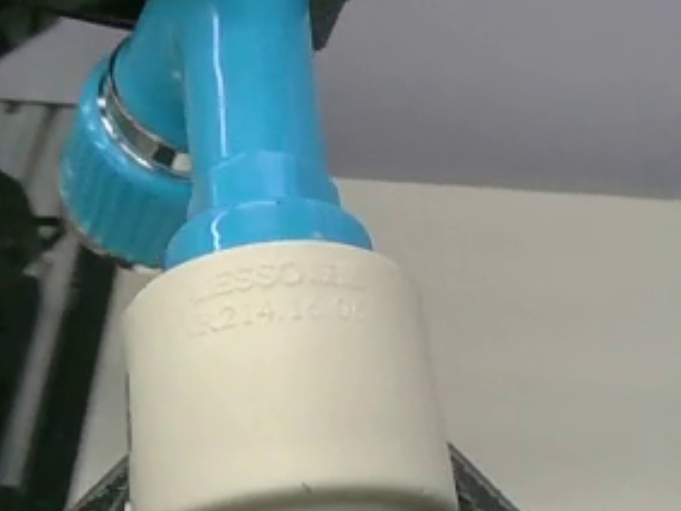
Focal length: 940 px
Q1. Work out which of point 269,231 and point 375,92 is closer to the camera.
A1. Comparing point 269,231 with point 375,92, the nearer to the camera is point 269,231.

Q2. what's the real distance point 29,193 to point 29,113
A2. The distance from point 29,193 to point 29,113 is 4.0 inches.

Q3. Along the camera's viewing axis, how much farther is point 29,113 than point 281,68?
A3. The range offset of point 29,113 beyond point 281,68 is 22.9 inches.

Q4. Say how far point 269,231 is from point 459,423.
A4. The Euclidean distance from point 269,231 to point 459,423 measures 16.8 inches.

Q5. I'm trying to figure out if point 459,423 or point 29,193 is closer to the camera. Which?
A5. Between point 459,423 and point 29,193, the lens is nearest to point 459,423.

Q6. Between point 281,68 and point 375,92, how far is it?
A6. From point 375,92 to point 281,68 it is 24.2 inches.

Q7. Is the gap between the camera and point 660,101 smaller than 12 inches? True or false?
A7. False.

